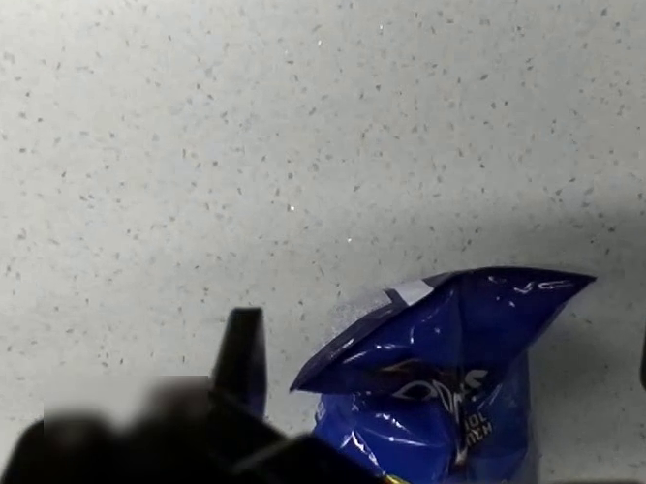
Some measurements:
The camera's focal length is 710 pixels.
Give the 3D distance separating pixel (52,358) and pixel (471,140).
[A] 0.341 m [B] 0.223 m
[B] 0.223 m
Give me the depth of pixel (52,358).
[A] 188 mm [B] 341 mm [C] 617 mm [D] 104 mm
[B] 341 mm
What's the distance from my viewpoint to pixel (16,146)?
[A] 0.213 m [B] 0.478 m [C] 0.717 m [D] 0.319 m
[D] 0.319 m
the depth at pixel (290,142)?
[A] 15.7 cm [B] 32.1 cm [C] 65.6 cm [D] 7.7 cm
[B] 32.1 cm
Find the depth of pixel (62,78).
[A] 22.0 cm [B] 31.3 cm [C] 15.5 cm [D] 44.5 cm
[B] 31.3 cm
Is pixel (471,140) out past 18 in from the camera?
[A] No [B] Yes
[A] No
